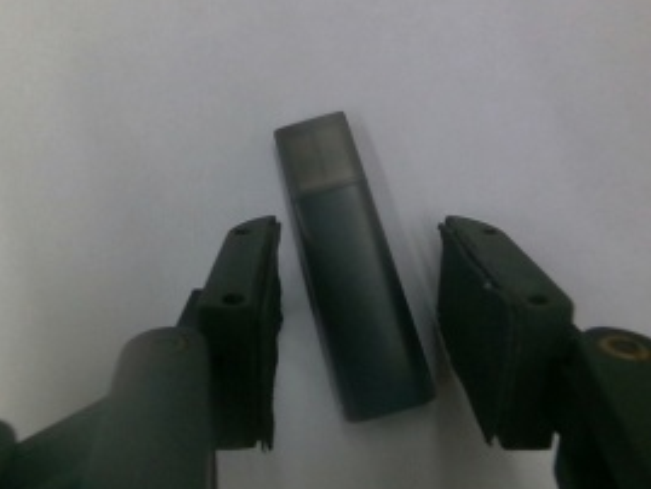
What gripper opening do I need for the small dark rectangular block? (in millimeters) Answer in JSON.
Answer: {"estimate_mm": 18}
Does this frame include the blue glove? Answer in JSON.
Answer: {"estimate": false}
